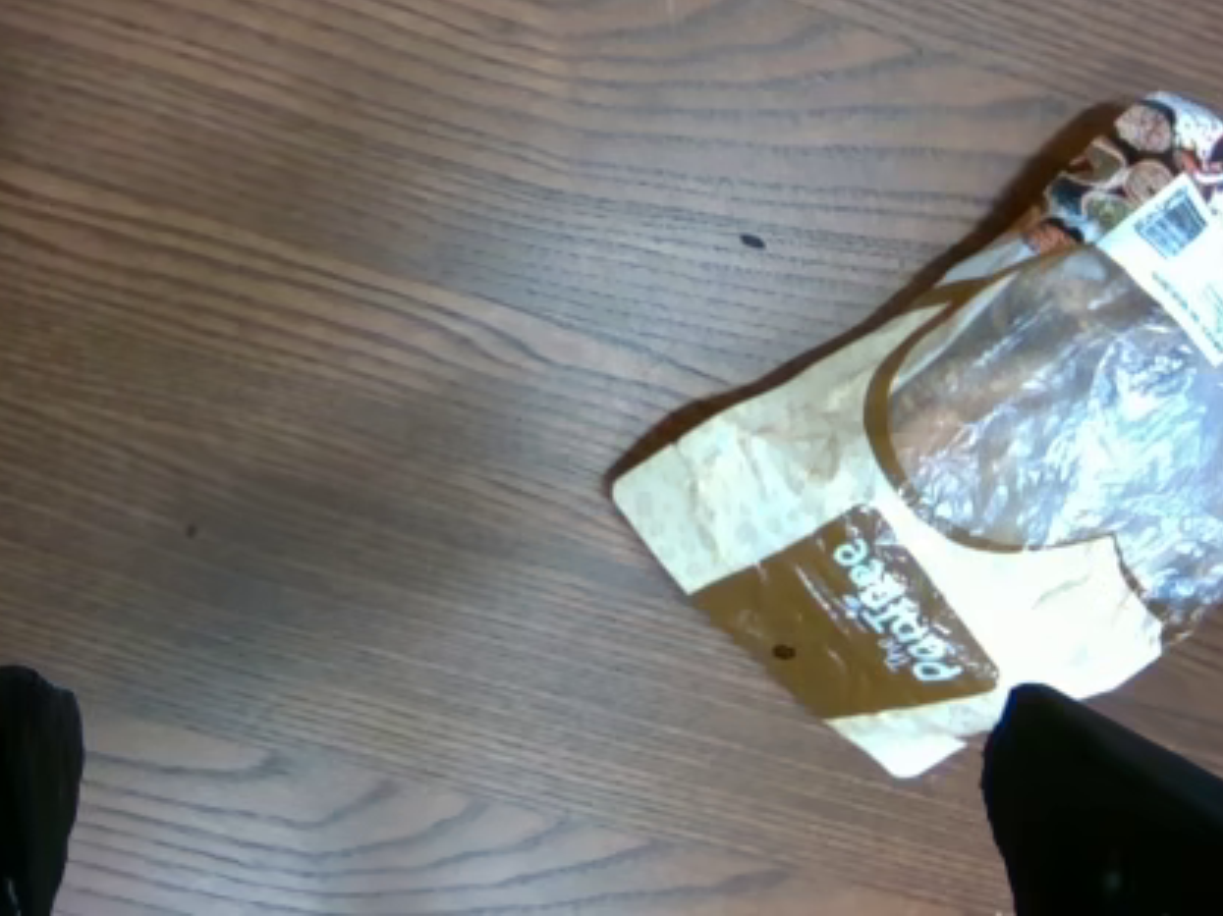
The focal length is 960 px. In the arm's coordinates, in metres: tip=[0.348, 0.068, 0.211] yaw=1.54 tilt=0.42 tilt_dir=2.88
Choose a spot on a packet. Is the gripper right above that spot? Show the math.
Packet: at (971, 516)
Going straight down, the gripper lands at: (453, 456)
Offset right in the picture ≈ 0.149 m
Offset up in the picture ≈ -0.011 m
Picture right, in the arm's axes = (cos(yaw), sin(yaw)) = (cos(1.54), sin(1.54)) = (0.031, 1.000)
Picture up, in the arm's axes = (-sin(yaw), cos(yaw)) = (-1.000, 0.031)
Move = offset right × picture right + offset up × picture up = 0.149 × (0.031, 1.000) + (-0.011) × (-1.000, 0.031) = (0.016, 0.149) m
New position = tip + move = (0.348, 0.068) + (0.016, 0.149) = (0.364, 0.217) m
Distance to move = √(0.016² + 0.149²) = 0.150 m
Lined up (within 0.02 m)? 0.150 ≥ 0.02, so no
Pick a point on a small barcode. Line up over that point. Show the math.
Small barcode: at (1174, 225)
Going straight down, the gripper lands at: (453, 456)
Offset right in the picture ≈ 0.216 m
Offset up in the picture ≈ 0.076 m
Picture right, in the arm's axes = (cos(yaw), sin(yaw)) = (cos(1.54), sin(1.54)) = (0.031, 1.000)
Picture up, in the arm's axes = (-sin(yaw), cos(yaw)) = (-1.000, 0.031)
Move = offset right × picture right + offset up × picture up = 0.216 × (0.031, 1.000) + 0.076 × (-1.000, 0.031) = (-0.069, 0.218) m
New position = tip + move = (0.348, 0.068) + (-0.069, 0.218) = (0.279, 0.286) m
Distance to move = √((-0.069)² + 0.218²) = 0.229 m
Lined up already (within 0.02 m)? 0.229 ≥ 0.02, so no
